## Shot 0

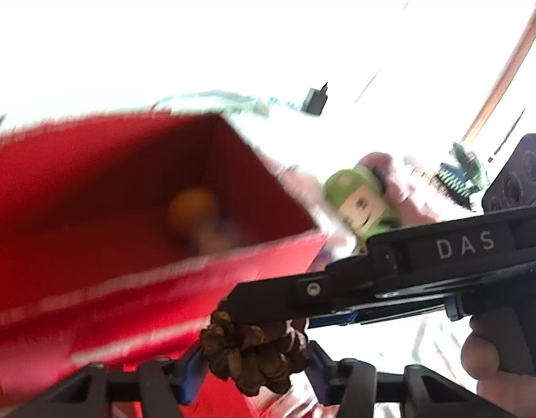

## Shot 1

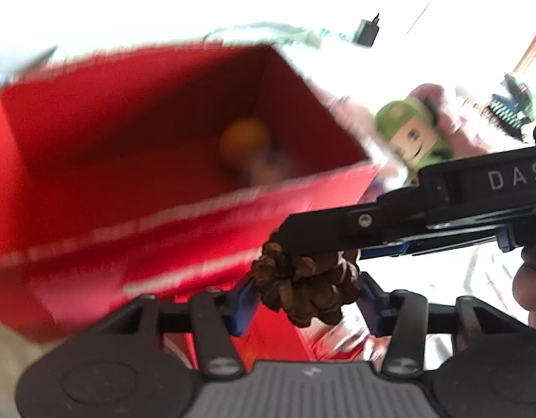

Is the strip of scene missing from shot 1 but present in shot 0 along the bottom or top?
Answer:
top
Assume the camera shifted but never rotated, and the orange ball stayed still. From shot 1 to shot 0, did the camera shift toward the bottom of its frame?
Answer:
no
